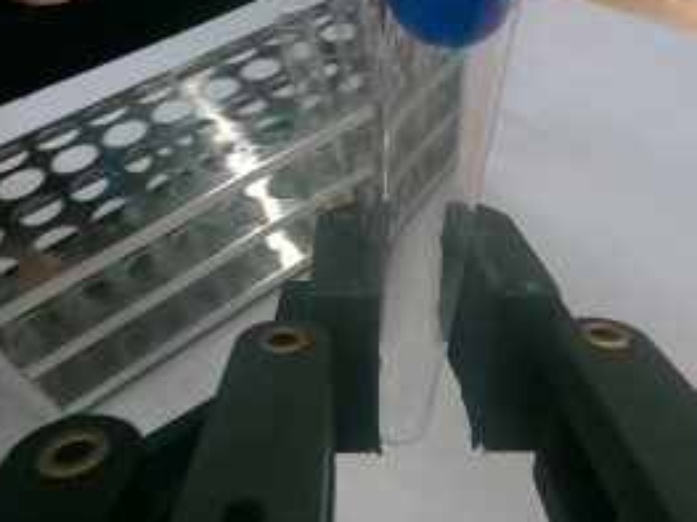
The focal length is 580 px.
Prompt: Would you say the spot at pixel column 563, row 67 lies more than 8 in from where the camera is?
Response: Yes.

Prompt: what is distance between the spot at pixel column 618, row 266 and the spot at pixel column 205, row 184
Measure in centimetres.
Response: I'd say 18.5 cm.

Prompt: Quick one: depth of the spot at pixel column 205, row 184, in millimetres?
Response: It's roughly 223 mm from the lens.

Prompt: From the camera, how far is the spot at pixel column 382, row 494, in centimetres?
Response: About 20.7 cm.

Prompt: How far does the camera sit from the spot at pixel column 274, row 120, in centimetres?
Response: Maybe 24.6 cm.

